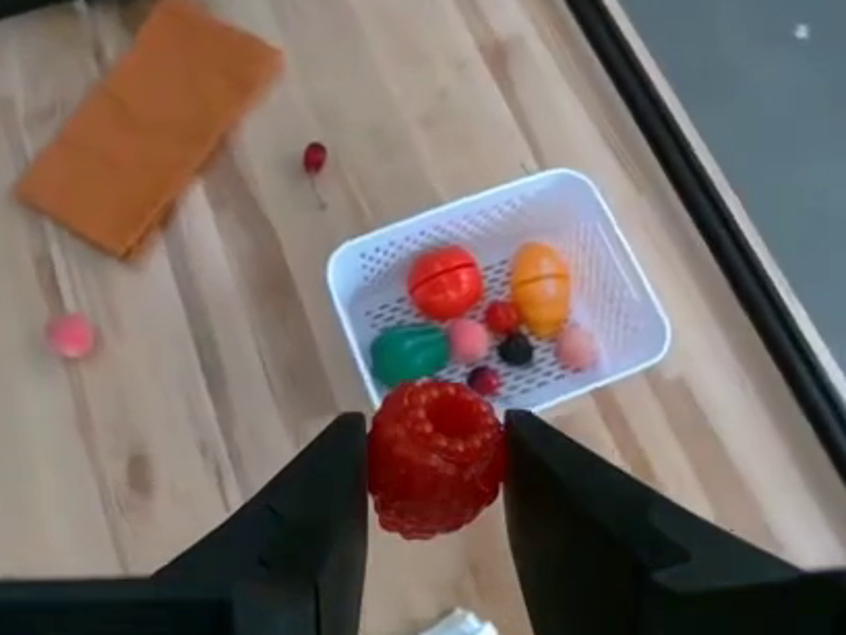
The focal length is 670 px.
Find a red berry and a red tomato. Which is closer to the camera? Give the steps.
Red berry: pixel (437, 451), depth ≈ 9.7 cm
Red tomato: pixel (445, 271), depth ≈ 47.3 cm
Comparison: 9.7 < 47.3
Answer: red berry
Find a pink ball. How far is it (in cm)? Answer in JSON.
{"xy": [470, 338], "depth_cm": 48.4}
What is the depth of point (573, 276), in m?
0.507
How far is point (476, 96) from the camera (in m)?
0.578
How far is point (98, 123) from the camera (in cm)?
56.5
